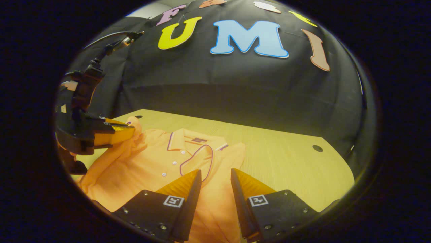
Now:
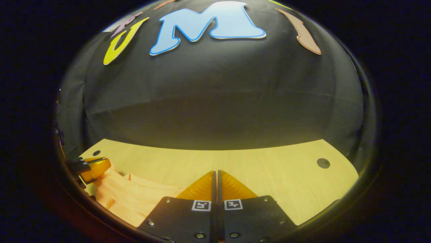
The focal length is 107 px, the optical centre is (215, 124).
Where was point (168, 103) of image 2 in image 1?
[220, 87]
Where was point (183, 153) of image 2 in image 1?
[221, 123]
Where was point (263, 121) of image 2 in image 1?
[278, 110]
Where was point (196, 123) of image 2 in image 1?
[236, 103]
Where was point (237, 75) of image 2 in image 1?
[266, 79]
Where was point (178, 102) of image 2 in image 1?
[228, 88]
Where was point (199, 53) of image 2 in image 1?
[246, 61]
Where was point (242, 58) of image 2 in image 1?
[271, 69]
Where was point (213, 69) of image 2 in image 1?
[254, 73]
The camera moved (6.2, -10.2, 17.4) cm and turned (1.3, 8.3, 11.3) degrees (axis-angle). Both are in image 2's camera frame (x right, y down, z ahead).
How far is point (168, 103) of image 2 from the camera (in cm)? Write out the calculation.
Match in image 1: (220, 87)
Lens distortion: too large to triangulate
Depth by eye ≈ 30.0 cm
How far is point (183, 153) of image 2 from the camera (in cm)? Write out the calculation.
Match in image 1: (221, 123)
Lens distortion: too large to triangulate
Depth by eye ≈ 33.2 cm
